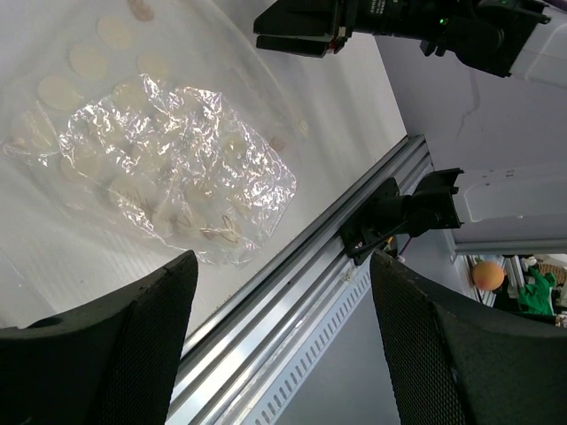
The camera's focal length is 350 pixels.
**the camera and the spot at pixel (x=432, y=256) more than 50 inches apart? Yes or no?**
no

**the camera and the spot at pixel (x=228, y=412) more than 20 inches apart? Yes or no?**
no

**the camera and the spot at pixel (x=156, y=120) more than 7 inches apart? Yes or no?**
yes

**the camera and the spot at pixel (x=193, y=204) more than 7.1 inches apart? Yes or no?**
yes

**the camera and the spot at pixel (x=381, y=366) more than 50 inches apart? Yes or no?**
no

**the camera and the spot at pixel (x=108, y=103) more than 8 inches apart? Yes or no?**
yes

